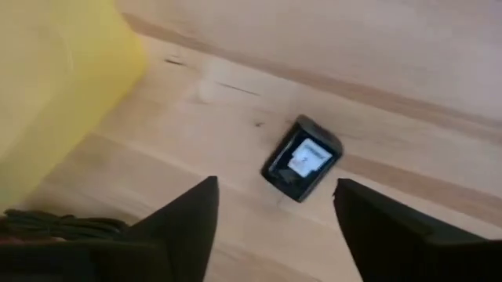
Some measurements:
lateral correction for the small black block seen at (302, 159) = right
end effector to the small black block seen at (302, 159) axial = 0.05 metres
